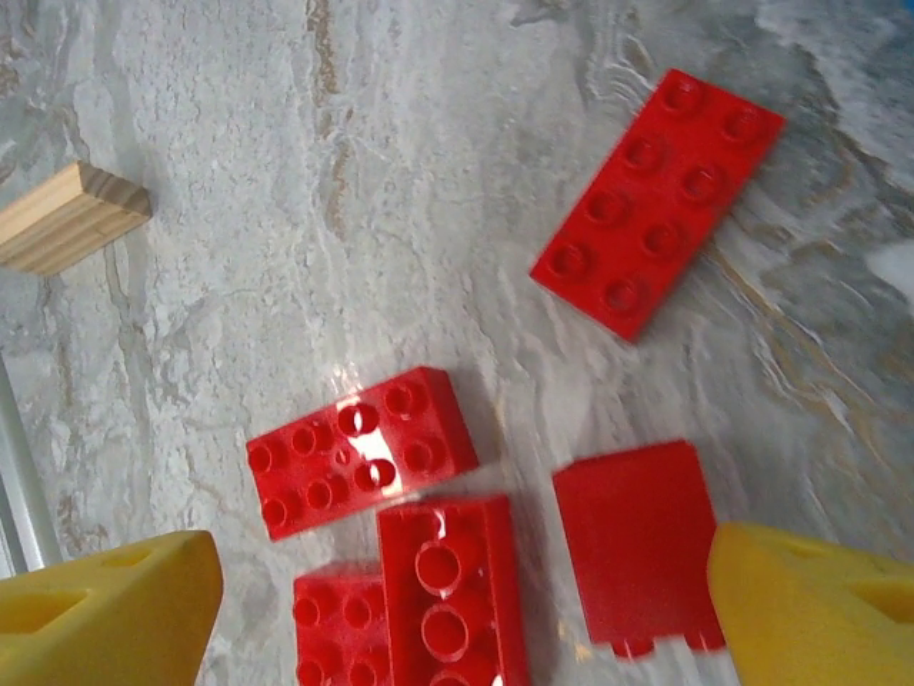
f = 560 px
Question: If the tan wooden stick at column 64, row 215 shifted slightly left in the frame, would the horizontal distance between the tan wooden stick at column 64, row 215 and the studded brick at column 360, row 450 shrink?
Answer: No

Question: If you flipped this picture across its horizontal axis, on which side of the studded brick at column 360, row 450 would the tan wooden stick at column 64, row 215 be: left or right?
Answer: Left

Question: If a hook dragged the flat red plate at column 657, row 200 horizontally until it lined up with the picture's centre, would it move right or left?
Answer: Left

